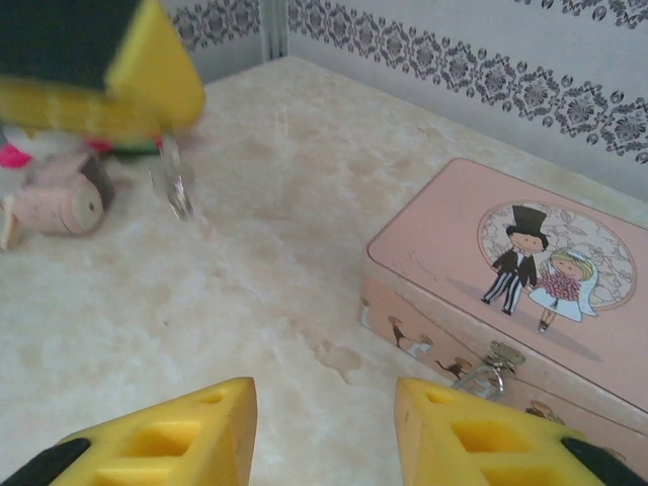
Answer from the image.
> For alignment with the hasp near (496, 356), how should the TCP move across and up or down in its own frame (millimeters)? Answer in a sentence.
To center the hasp near (496, 356) on the tool axis, the gripper moves 116 mm right and 110 mm down.
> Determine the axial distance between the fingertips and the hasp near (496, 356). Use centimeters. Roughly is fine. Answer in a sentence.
In the pointing direction, the distance still to close between the jaws and the hasp near (496, 356) is 14 cm.
